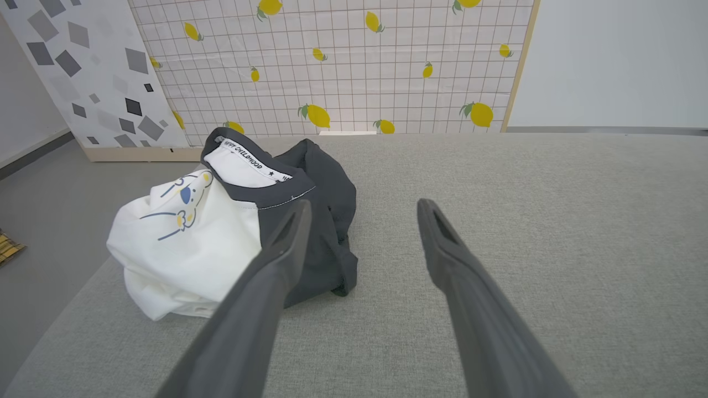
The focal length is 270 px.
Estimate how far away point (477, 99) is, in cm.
91.1
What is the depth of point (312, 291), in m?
0.21
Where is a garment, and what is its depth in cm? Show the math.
Location: (190, 231)
Endpoints: (109, 236), (355, 203)
Span in the image = √((355 - 109)² + (236 - 203)²) = 248 px
True span ≈ 18.9 cm
Depth = focal length × true span / span in the image = 270 × 18.9 / 248 = 20.6 cm
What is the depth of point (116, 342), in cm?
21.7
